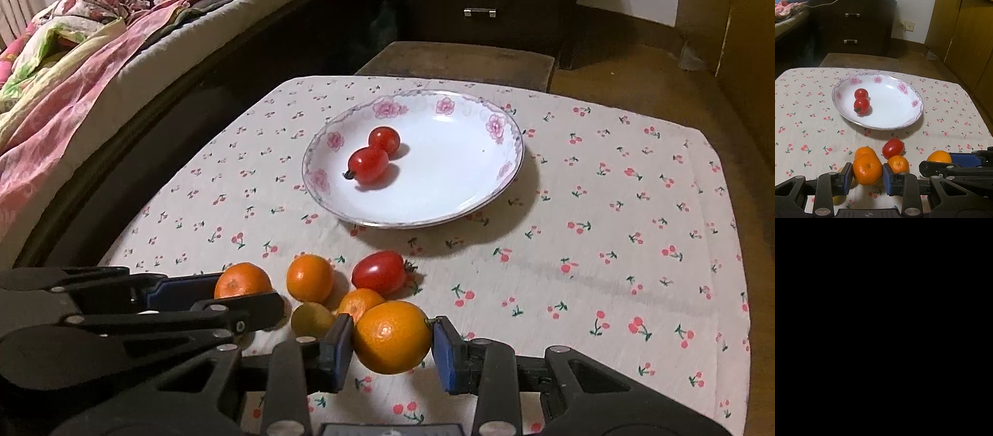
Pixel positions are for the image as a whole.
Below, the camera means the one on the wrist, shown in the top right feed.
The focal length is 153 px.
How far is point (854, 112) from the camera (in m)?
0.298
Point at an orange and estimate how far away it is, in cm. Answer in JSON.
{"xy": [867, 169], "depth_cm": 14.6}
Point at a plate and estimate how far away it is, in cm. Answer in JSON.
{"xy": [901, 114], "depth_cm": 31.2}
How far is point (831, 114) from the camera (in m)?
0.297
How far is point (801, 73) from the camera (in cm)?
40.3
